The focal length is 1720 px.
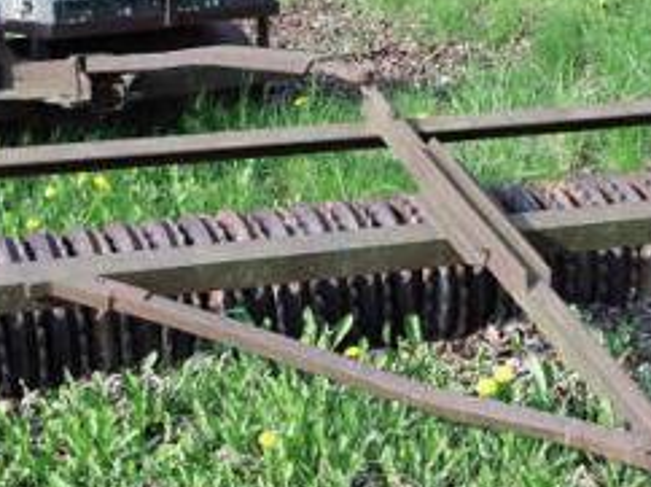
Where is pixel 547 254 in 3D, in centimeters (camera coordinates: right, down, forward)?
(54, 3, 418)

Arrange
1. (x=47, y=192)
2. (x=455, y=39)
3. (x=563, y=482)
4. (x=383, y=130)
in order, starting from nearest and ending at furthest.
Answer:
(x=563, y=482) → (x=383, y=130) → (x=47, y=192) → (x=455, y=39)

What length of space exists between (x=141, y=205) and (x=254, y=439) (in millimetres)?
1431

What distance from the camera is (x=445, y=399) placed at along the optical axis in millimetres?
3366

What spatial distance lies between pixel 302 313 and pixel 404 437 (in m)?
0.50

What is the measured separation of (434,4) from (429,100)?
122 centimetres

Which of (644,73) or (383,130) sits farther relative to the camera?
(644,73)

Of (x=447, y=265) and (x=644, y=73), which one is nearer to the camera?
(x=447, y=265)

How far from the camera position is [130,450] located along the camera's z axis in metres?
3.77

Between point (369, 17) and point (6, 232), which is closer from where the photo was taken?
point (6, 232)

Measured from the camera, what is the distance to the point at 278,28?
25.1ft

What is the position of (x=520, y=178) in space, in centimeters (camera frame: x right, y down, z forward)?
(60, -20, 531)

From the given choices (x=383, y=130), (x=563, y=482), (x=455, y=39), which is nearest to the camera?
(x=563, y=482)

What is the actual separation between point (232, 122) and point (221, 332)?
8.27ft

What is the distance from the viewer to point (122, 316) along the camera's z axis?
4063 mm

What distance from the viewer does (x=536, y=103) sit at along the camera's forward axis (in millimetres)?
5992

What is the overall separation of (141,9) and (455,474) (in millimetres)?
2543

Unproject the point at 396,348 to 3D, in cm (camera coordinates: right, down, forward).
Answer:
(17, 26, 421)

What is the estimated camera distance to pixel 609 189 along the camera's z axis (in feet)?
14.6

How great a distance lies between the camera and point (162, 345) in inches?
162

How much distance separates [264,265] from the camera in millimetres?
3895

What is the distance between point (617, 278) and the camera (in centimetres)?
439

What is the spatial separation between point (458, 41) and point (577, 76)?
94cm
